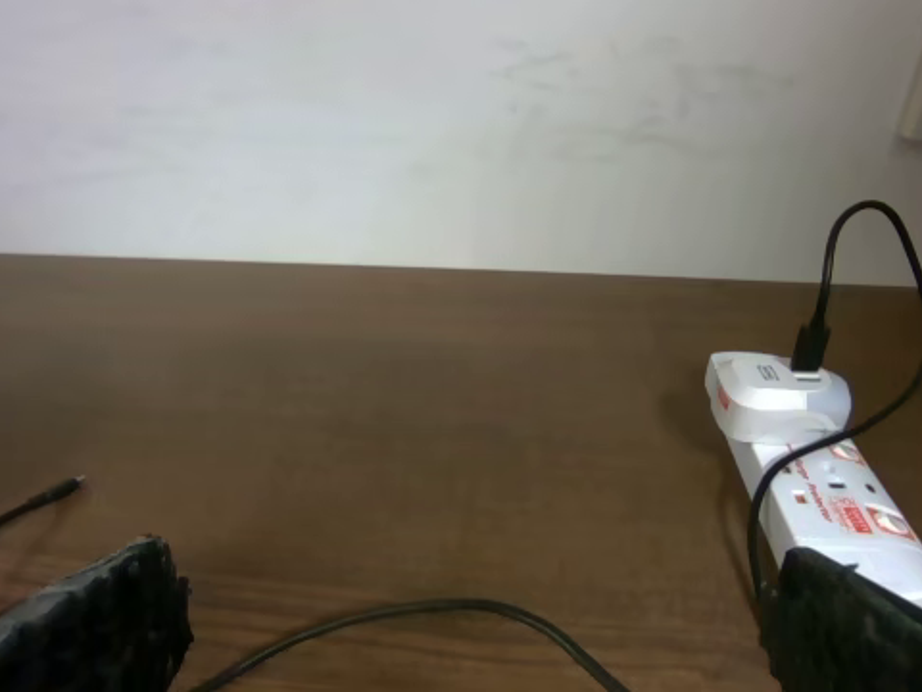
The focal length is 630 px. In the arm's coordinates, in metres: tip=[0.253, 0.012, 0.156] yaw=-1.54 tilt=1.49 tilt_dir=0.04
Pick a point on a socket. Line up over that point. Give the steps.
Socket: at (832, 489)
Where the gripper would land: below the image
Gap right in the image ≈ 0.180 m
Gap up in the image ≈ 0.178 m
Image right, in the arm's axes = (cos(yaw), sin(yaw)) = (cos(-1.54), sin(-1.54)) = (0.031, -1.000)
Image up, in the arm's axes = (-sin(yaw), cos(yaw)) = (1.000, 0.031)
Move = gap right * image right + gap up * image up = 0.180 * (0.031, -1.000) + 0.178 * (1.000, 0.031) = (0.184, -0.174) m
Goal = tip + move = (0.253, 0.012) + (0.184, -0.174) = (0.437, -0.162) m
Distance to move = sqrt(0.184^2 + (-0.174)^2) = 0.253 m
Lined up already (within 0.02 m)? 0.253 >= 0.02, so no
